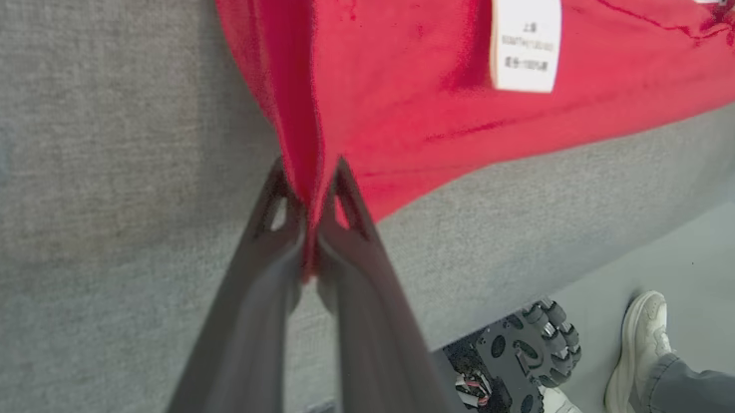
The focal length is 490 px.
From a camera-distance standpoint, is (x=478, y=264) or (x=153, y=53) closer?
(x=153, y=53)

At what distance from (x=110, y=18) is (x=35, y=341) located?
6.8 cm

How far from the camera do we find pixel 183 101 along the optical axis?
0.100m

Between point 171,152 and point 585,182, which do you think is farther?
point 585,182

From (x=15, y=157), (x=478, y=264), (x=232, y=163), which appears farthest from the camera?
(x=478, y=264)

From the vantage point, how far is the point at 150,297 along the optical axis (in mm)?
109

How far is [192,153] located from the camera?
0.105 meters

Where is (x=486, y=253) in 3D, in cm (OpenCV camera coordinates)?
(4.3, 1.7, 19.0)

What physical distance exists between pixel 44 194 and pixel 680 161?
29.8 cm

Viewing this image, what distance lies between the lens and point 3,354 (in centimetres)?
9.1

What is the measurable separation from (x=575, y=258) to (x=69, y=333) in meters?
0.205

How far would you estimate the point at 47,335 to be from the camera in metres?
0.096

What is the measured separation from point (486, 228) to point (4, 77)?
0.513 feet

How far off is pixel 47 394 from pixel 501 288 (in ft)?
0.518

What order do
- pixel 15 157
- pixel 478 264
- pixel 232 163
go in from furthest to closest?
pixel 478 264 > pixel 232 163 > pixel 15 157

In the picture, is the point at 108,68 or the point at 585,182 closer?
the point at 108,68

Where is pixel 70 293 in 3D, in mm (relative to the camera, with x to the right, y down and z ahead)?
(-61, 19, 96)

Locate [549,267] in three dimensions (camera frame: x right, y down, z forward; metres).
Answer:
(0.076, 0.025, 0.222)

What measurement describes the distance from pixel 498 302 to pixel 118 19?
6.71 inches

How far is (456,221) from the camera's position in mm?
176

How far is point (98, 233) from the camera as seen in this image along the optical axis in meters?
0.096

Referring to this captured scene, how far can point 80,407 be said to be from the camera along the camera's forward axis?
0.105 metres

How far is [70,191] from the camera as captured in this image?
90mm
